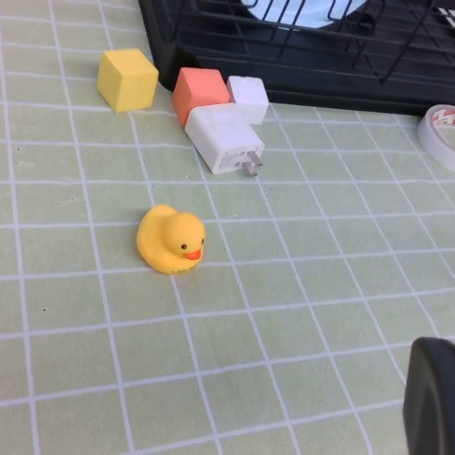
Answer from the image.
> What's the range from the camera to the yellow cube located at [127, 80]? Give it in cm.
Around 45.6 centimetres.
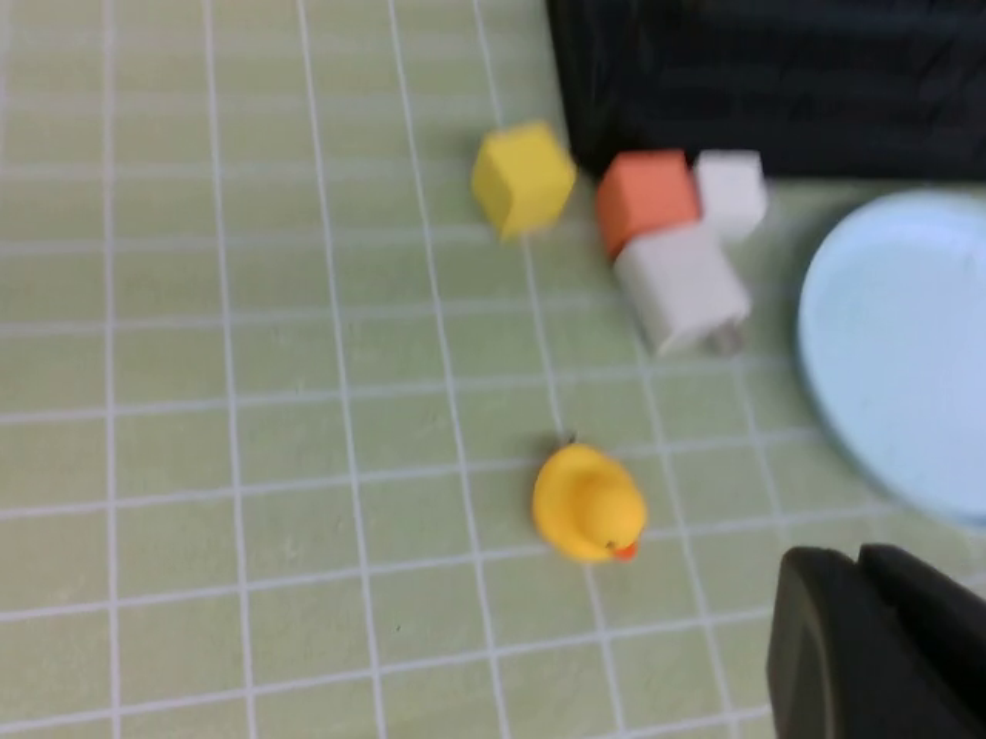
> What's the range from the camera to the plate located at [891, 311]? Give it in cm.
Around 48.7 centimetres.
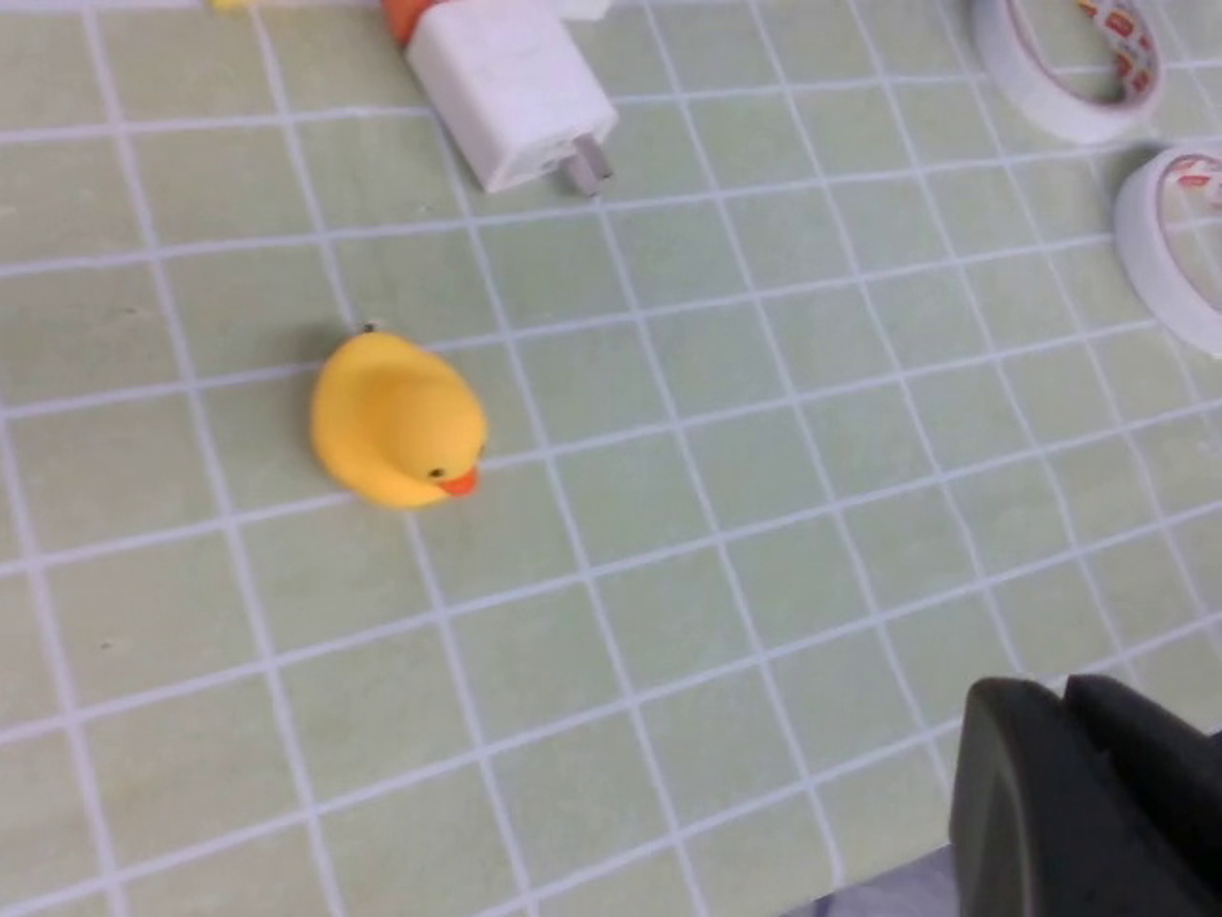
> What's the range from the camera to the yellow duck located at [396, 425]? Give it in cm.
Around 30.0 centimetres.
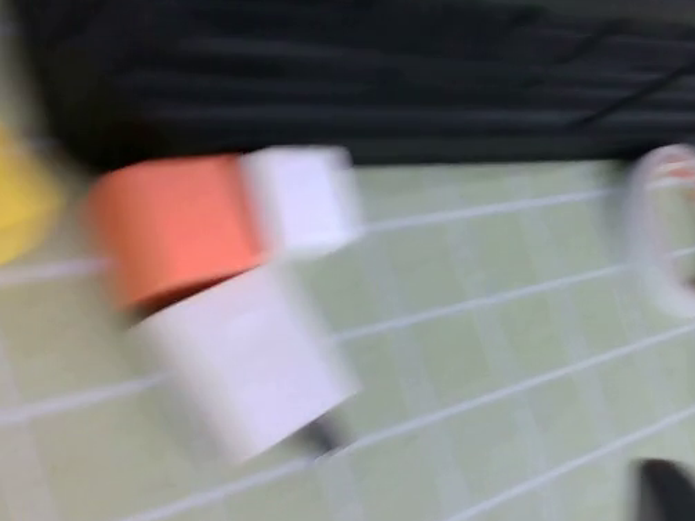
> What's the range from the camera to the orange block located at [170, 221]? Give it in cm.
Around 24.3 centimetres.
